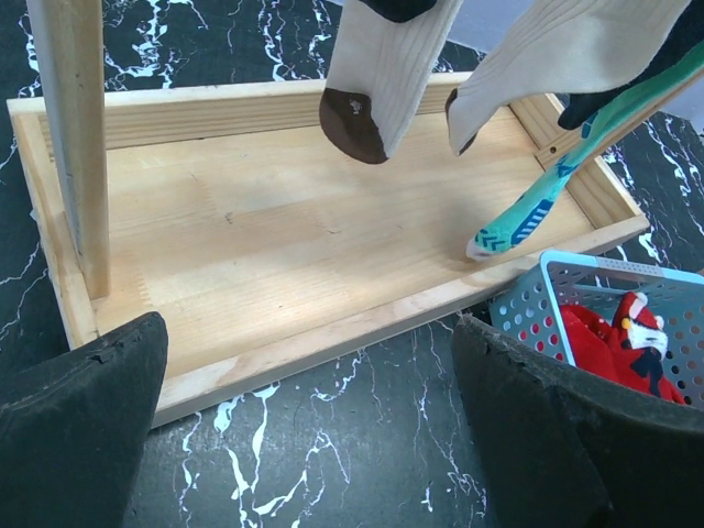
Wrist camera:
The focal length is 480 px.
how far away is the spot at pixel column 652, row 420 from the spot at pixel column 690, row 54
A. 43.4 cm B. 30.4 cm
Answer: B.
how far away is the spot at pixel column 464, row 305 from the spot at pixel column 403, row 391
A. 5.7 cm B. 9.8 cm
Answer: B.
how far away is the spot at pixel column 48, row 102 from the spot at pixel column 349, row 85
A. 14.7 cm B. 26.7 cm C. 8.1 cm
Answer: A.
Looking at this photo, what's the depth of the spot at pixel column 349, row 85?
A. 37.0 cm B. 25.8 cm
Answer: B.
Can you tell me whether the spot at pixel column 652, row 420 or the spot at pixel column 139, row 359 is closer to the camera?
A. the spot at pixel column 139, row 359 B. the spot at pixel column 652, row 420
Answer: B.
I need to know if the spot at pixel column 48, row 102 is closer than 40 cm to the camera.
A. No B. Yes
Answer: B.
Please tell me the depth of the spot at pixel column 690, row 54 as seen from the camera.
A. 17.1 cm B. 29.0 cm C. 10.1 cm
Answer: B.
